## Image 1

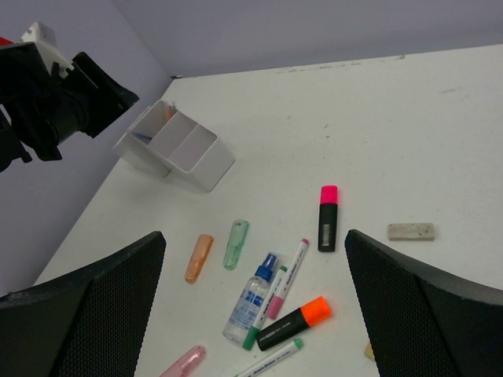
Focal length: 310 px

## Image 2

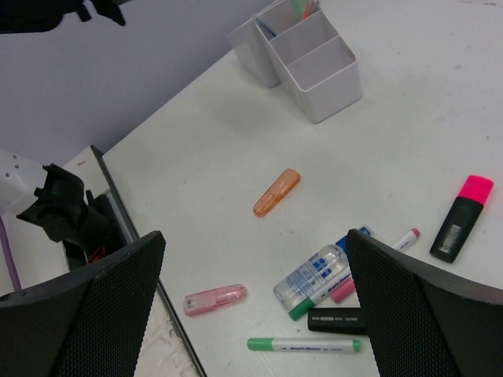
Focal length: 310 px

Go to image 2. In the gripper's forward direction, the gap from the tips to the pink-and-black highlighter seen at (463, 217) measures 0.105 metres.
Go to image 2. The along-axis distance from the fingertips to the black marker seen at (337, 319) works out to 0.022 metres.
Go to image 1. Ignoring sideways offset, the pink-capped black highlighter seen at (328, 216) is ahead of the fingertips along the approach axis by 0.182 metres.
